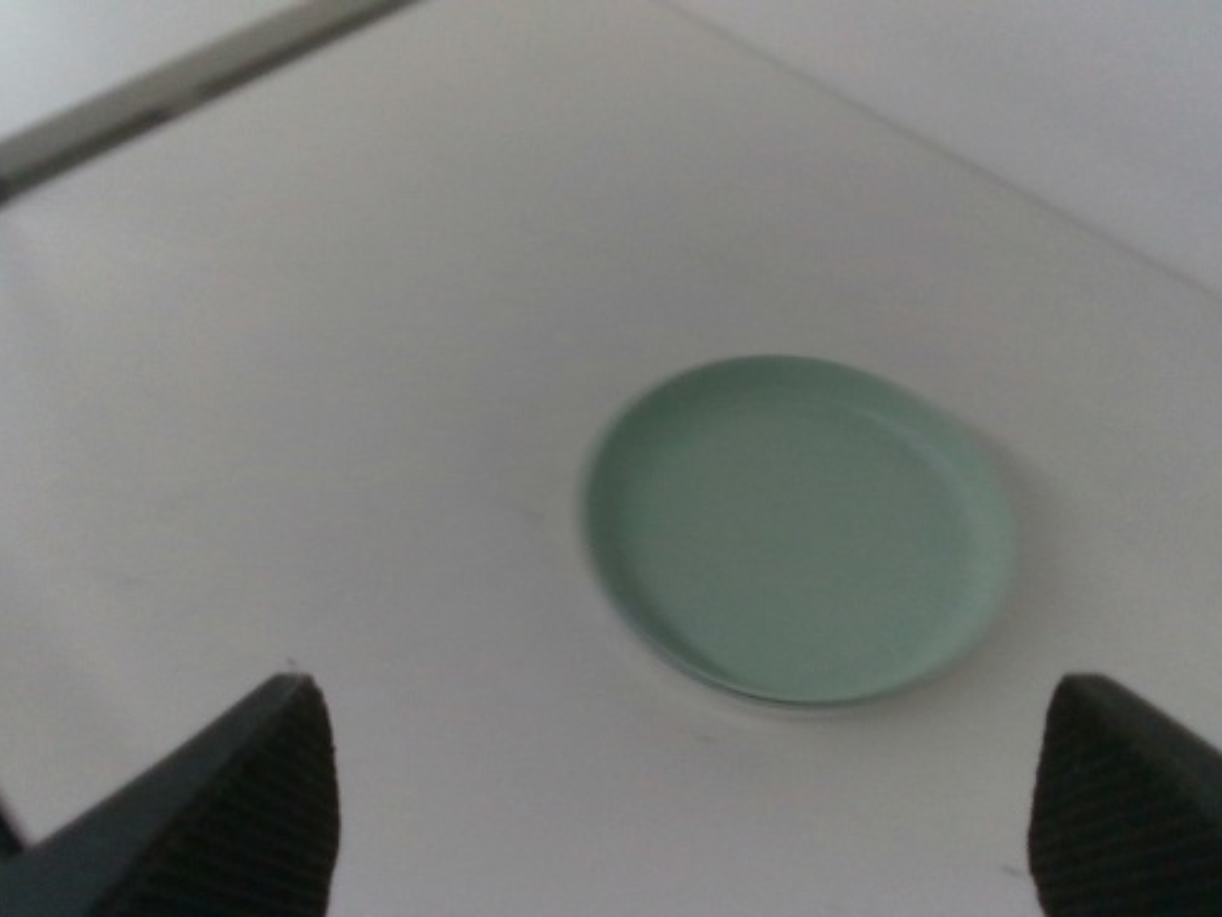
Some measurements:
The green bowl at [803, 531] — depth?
~51.4 cm
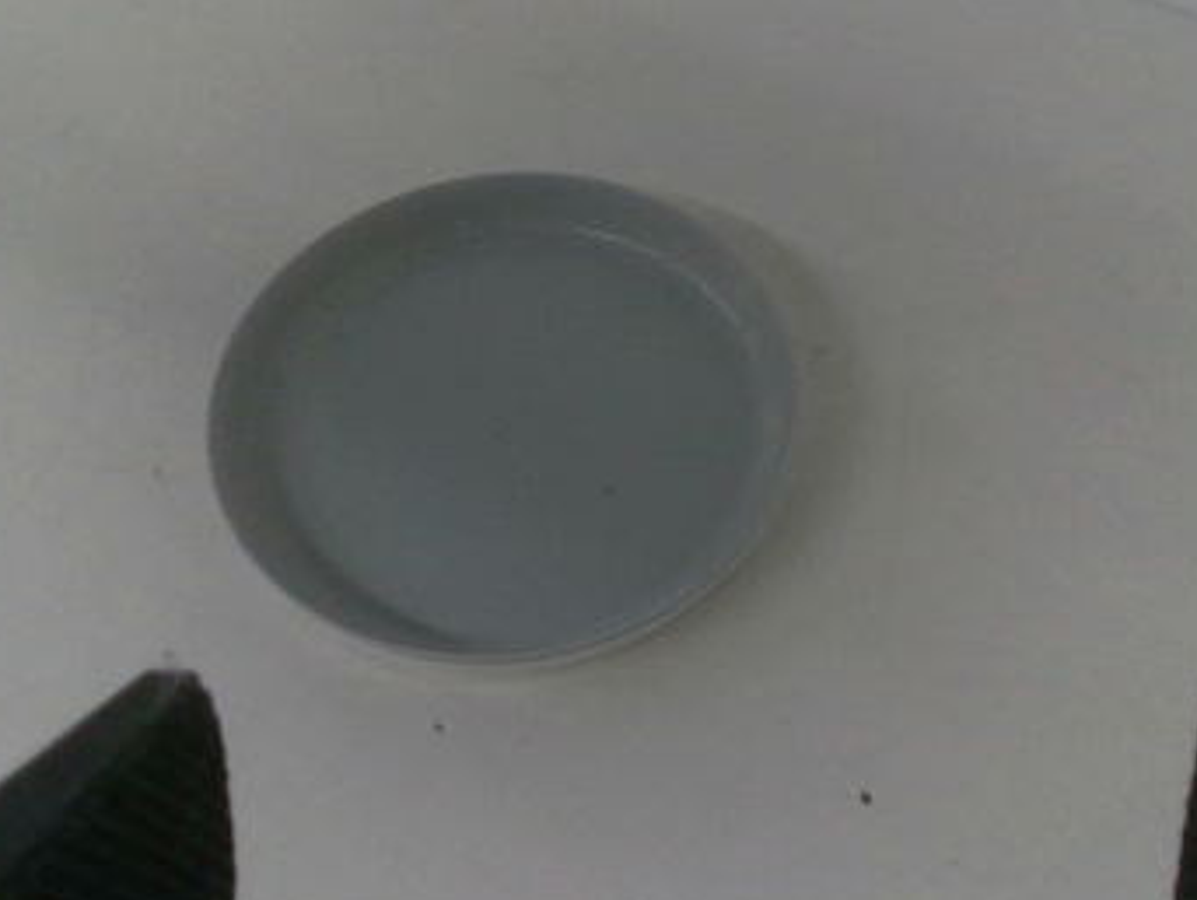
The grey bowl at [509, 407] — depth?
~51.1 cm
